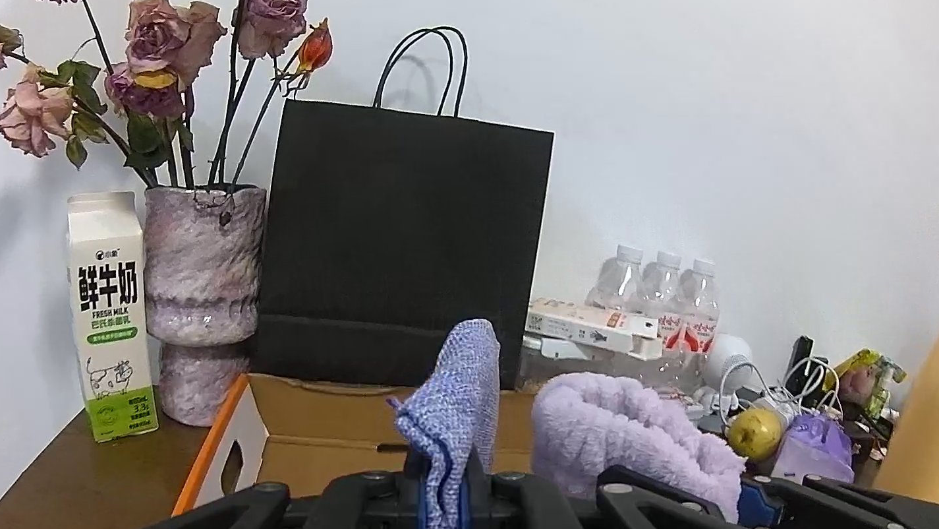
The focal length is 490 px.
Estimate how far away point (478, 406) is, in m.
0.135
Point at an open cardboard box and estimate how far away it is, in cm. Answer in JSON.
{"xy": [328, 420], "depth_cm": 46.1}
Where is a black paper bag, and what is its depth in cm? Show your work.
Position in the image: (407, 242)
Endpoints: (383, 386), (418, 113)
Apparent size = sqrt((418 - 383)^2 + (386 - 113)^2) = 275 px
Actual size ≈ 25.7 cm
Distance from the camera = focal length * actual size / apparent size = 490 * 25.7 / 275 = 45.8 cm
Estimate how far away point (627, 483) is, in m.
0.162
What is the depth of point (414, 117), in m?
0.415
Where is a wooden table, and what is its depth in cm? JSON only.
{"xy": [45, 506], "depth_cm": 28.5}
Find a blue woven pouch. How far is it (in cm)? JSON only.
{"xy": [456, 420], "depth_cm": 12.3}
